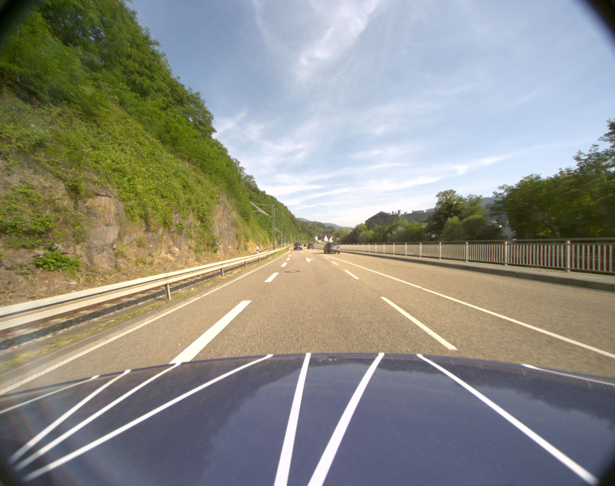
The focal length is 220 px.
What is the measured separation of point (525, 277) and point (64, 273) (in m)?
18.4

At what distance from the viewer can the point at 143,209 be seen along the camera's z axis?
14.7 metres

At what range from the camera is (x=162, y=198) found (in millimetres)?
17542

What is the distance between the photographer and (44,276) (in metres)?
8.52

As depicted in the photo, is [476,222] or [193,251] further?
[476,222]

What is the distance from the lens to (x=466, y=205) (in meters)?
48.8

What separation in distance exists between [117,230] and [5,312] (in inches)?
243

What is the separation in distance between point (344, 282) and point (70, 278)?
1165cm

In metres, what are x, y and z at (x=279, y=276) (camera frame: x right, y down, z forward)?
(-1.53, 1.60, 11.25)

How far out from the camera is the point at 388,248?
74.1 ft

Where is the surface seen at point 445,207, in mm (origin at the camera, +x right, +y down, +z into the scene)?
(31956, -8731, 50587)

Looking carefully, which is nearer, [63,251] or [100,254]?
[63,251]

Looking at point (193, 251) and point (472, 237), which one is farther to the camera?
point (472, 237)

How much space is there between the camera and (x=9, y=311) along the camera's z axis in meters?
6.87

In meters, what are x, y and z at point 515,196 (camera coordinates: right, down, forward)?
(31.51, -7.47, 32.87)

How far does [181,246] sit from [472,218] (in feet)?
151

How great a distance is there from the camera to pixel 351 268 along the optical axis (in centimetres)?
1358

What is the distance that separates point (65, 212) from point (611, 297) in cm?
1897

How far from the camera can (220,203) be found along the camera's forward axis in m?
31.4

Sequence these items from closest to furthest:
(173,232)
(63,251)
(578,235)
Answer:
(63,251) → (173,232) → (578,235)

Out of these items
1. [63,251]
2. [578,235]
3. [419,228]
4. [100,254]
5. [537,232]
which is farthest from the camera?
[419,228]

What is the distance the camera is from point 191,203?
20.3 metres

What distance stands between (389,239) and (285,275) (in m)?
62.3
